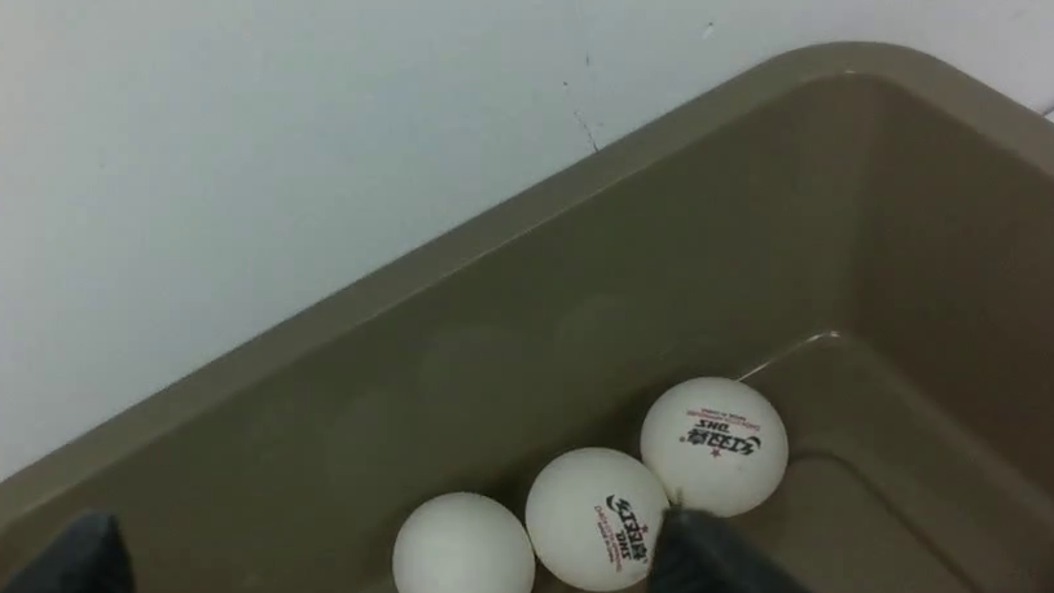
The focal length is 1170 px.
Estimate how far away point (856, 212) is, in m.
0.33
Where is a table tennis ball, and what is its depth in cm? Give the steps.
Position in the image: (594, 506)
Edge pixels: (573, 585), (612, 451)
Span in the image = √((612 - 573)² + (585 - 451)²) = 140 px
Actual span ≈ 3.7 cm
Depth = focal length × actual span / span in the image = 1170 × 3.7 / 140 = 30.9 cm
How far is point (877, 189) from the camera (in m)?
0.32
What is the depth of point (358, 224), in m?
0.30
